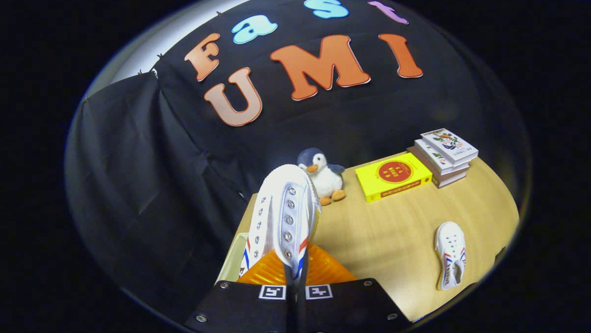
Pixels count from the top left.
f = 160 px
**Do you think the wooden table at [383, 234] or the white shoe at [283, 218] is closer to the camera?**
The white shoe.

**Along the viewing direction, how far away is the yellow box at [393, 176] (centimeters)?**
49.0 cm.

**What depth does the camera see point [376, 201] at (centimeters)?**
47.8 cm.

